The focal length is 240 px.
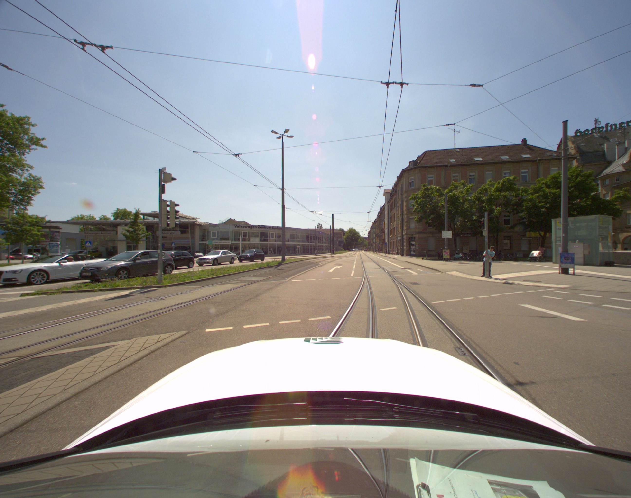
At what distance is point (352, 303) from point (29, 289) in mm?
12605

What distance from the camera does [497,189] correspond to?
31.9 metres

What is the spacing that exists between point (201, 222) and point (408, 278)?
46.2 metres

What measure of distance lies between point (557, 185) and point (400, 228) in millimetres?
23829

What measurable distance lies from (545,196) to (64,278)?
45549 mm

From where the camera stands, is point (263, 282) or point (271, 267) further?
point (271, 267)

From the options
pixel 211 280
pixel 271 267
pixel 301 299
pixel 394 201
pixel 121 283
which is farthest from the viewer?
pixel 394 201

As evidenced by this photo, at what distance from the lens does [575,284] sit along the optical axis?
422 inches

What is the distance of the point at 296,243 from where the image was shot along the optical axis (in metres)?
63.0

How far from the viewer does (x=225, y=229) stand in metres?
53.2

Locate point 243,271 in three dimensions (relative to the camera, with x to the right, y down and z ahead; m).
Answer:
(-4.92, 1.53, 15.15)

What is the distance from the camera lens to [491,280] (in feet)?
40.3

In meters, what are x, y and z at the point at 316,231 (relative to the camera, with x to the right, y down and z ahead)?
(-0.95, -4.91, 72.96)

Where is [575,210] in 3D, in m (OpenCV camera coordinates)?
(32.80, -4.65, 30.33)

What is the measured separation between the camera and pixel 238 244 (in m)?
53.6

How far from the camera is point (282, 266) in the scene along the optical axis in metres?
21.2

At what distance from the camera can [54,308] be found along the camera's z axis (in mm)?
6100

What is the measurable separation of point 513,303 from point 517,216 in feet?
136

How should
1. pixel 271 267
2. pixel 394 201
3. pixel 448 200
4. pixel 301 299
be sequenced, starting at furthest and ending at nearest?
pixel 394 201, pixel 448 200, pixel 271 267, pixel 301 299

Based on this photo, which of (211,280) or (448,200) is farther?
(448,200)

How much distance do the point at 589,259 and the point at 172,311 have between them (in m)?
29.8

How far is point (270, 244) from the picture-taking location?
189 ft

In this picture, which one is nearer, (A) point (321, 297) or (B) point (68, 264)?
(A) point (321, 297)
